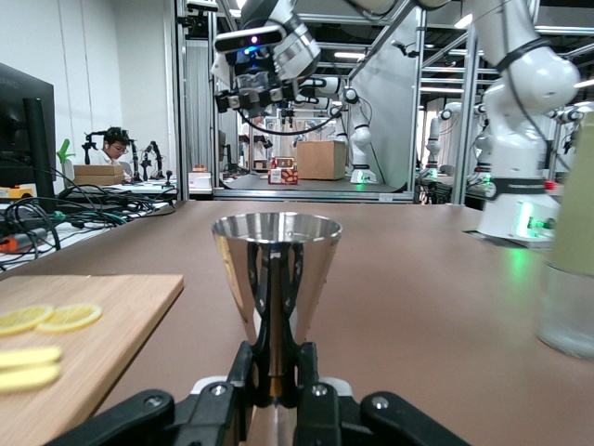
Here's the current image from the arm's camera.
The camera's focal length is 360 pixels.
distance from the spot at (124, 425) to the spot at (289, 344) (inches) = 2.1
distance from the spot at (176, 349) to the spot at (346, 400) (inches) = 10.8
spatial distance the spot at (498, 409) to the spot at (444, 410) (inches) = 1.7
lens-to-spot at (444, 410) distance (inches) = 10.7
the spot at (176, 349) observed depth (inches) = 13.8
